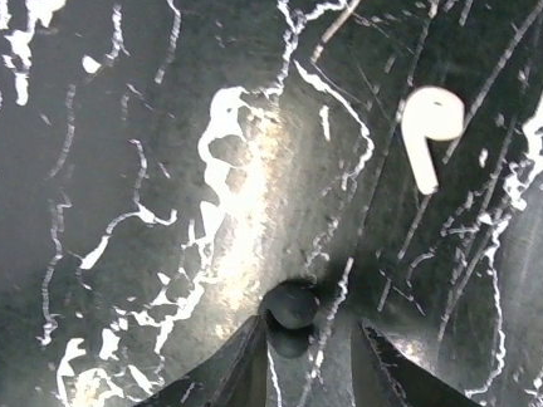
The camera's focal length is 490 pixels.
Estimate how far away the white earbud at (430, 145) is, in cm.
14.7
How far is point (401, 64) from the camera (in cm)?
15.4
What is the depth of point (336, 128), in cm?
16.3
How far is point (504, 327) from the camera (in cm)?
16.6
